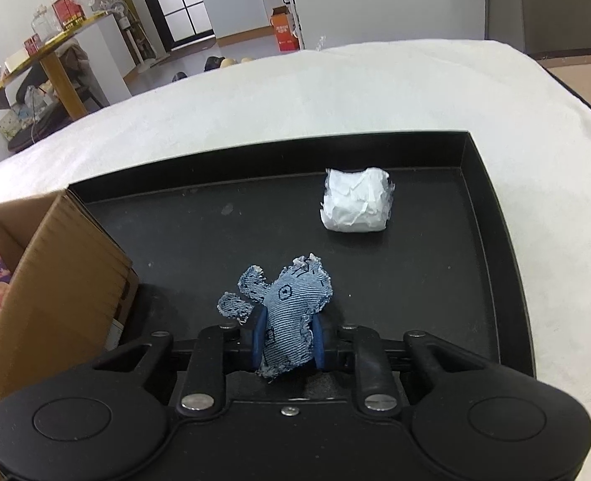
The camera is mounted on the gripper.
How far is the point at 321,120 from me, looking through this camera? Tell me briefly. The z-distance from the camera to the point at 321,120 is 0.321 m.
How far is the point at 289,82 from me, looking through this camera? Tell me briefly. The z-distance from the camera to the point at 289,82 is 0.408 m.
How far is the point at 246,356 from me, looking through this camera? Tell me briefly. The z-distance from the camera to the point at 246,356 is 0.091 m.
How far is the point at 212,169 from me, looking through this camera? Tell me briefly. The z-distance from the camera to the point at 212,169 is 0.261 m.
How far is the point at 254,8 from me, looking through this camera? Tell me briefly. The z-distance from the camera to the point at 254,8 is 2.003 m.
How far is the point at 443,394 from me, looking through this camera? Tell me briefly. The z-distance from the camera to the point at 443,394 is 0.056 m.
Depth of the point at 51,235 from the viewer? Tell me briefly. In camera coordinates, the point at 51,235 has a depth of 0.134 m.
